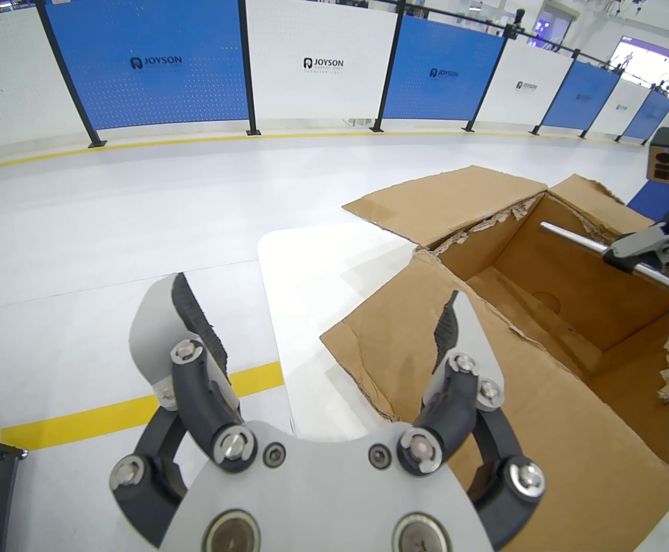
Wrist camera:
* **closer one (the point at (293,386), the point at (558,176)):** the point at (293,386)
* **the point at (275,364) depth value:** 3.2 feet
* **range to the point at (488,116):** 10.6 feet
